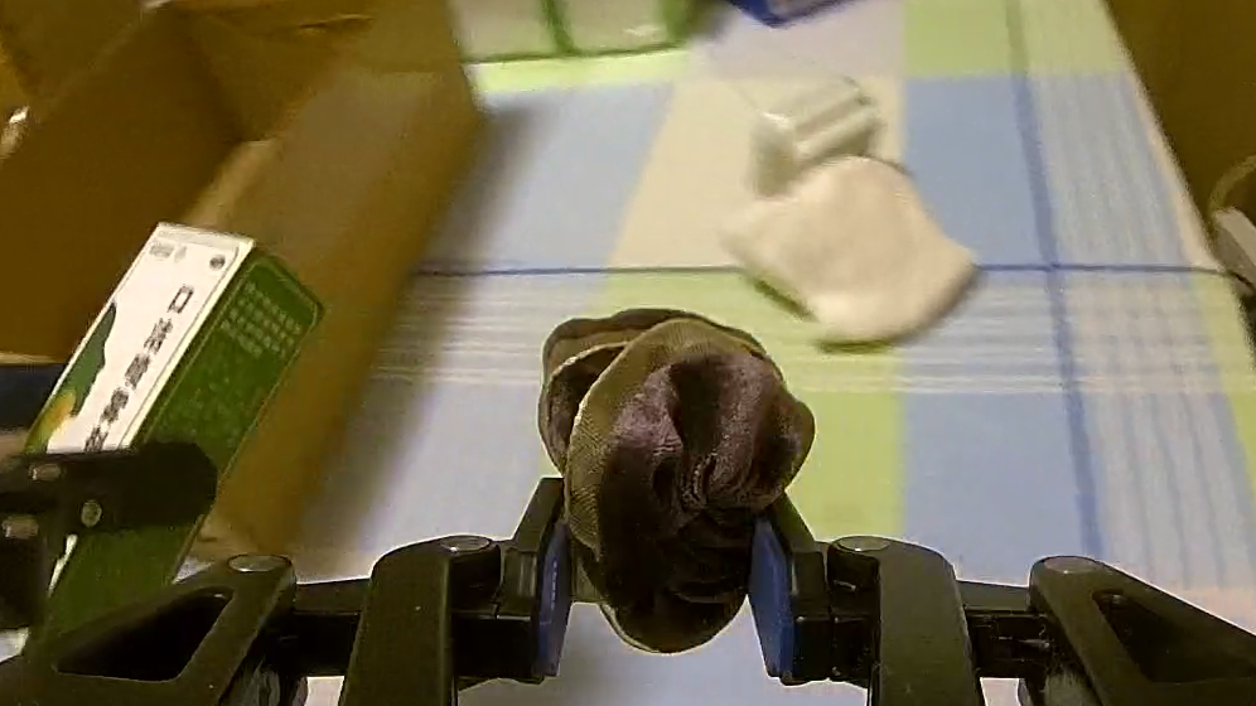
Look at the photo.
(1) Bucketing x into two bins where bin 0 is the right half, which does the white cloth near [846, 243] fall in, column 1 or column 0?
Solution: column 0
(2) Which vertical line of a 3x3 composition grid lies closer to the white cloth near [846, 243]: right or left?
Solution: right
